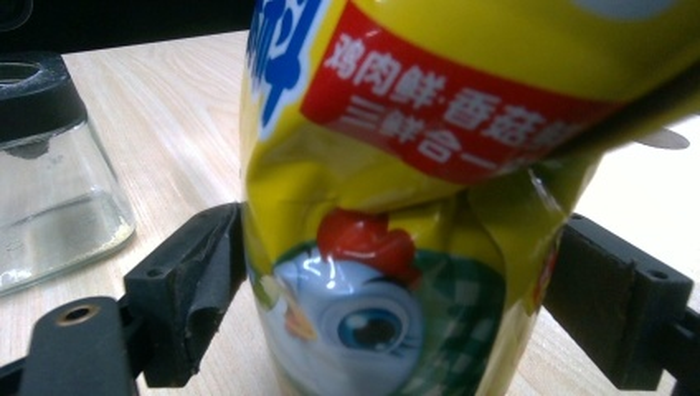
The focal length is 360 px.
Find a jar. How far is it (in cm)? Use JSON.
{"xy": [50, 190], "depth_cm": 14.7}
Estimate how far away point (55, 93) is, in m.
0.133
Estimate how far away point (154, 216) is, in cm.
20.1
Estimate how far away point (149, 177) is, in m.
0.234
